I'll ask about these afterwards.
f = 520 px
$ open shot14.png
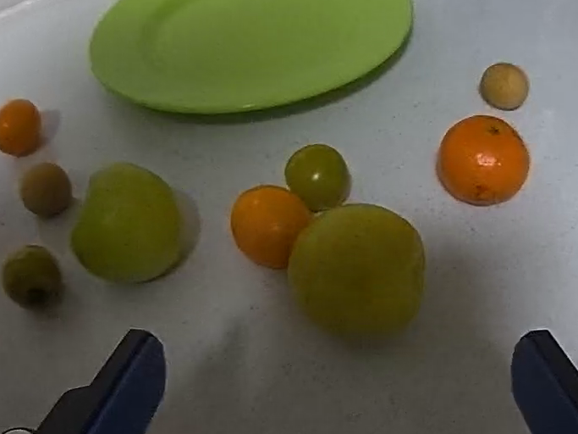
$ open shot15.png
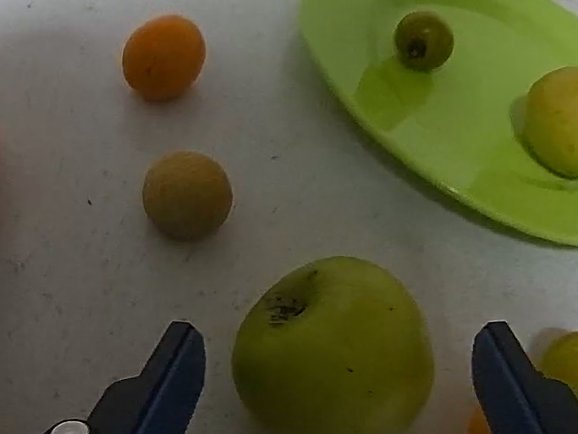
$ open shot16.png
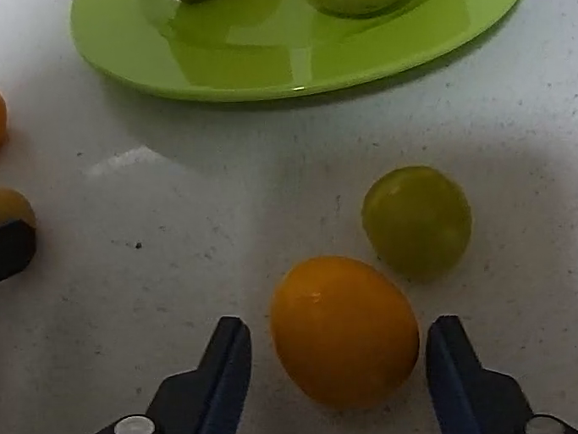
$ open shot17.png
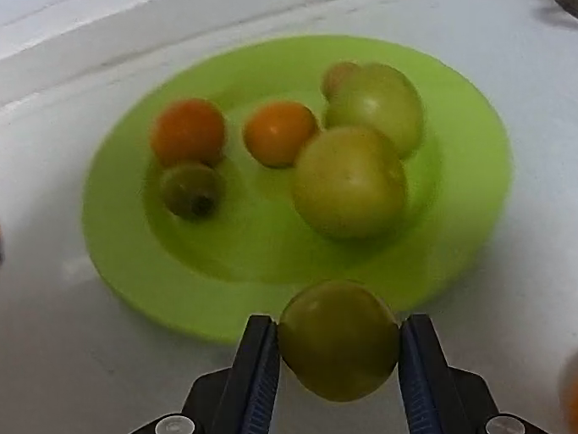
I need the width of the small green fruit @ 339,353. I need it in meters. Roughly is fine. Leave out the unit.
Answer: 0.03
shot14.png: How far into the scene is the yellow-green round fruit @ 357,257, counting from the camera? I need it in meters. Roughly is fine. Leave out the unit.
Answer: 0.17
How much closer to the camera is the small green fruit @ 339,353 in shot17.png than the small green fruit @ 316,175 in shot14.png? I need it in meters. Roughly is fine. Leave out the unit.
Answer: 0.12
